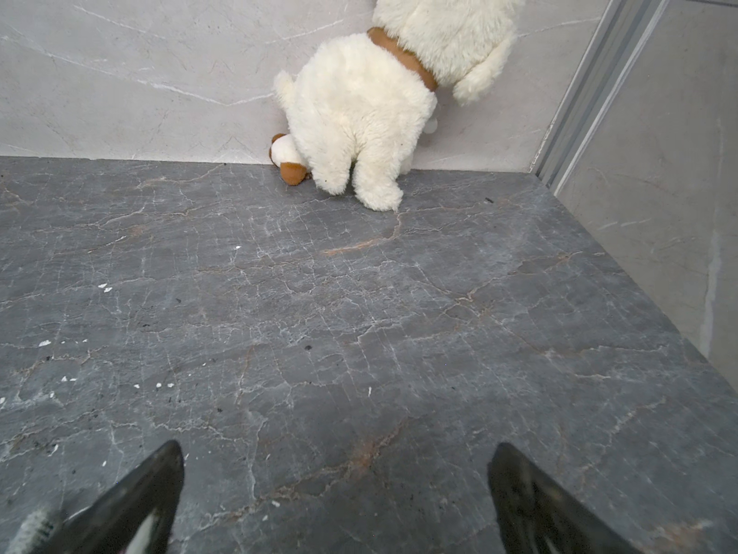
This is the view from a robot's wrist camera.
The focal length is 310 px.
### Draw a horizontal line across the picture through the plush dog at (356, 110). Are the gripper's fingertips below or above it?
below

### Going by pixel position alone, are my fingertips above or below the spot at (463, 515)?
above

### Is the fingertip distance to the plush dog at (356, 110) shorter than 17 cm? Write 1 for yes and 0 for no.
0

